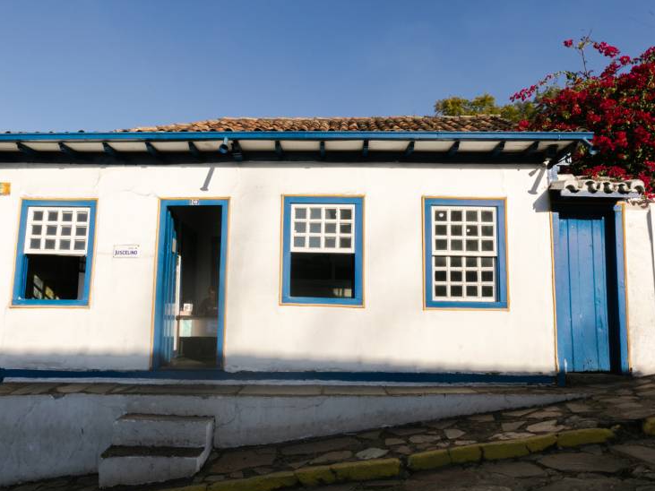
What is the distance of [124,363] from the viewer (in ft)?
18.9

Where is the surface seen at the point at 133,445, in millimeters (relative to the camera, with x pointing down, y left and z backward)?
(2085, 2025, -4681)

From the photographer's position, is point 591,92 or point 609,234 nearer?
point 609,234

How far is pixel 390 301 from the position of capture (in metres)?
5.76

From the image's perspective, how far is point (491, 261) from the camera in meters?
5.92

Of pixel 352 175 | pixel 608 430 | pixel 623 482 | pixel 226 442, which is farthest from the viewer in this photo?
pixel 352 175

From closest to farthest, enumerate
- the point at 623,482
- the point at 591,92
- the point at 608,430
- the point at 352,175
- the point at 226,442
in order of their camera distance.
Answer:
the point at 623,482 < the point at 608,430 < the point at 226,442 < the point at 352,175 < the point at 591,92

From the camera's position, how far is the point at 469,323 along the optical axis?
5.70 m

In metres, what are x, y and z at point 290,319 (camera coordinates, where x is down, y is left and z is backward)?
(0.93, 0.46, -5.76)

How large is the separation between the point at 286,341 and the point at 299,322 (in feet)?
0.97

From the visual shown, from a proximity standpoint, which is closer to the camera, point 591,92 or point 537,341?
point 537,341

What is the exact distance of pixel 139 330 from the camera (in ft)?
19.1

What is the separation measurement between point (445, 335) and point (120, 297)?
4.15 m

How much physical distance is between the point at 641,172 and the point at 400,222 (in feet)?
14.0

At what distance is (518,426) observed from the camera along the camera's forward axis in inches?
179

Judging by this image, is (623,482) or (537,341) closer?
(623,482)

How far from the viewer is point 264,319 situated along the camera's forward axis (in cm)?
577

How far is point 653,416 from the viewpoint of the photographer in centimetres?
419

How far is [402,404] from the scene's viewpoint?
5.13 meters

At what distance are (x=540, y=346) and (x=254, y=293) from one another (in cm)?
357

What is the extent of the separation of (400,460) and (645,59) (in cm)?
833

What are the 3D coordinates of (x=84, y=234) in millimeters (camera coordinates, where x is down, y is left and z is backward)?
(-147, 3249, -6092)

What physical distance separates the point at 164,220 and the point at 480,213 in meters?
4.11
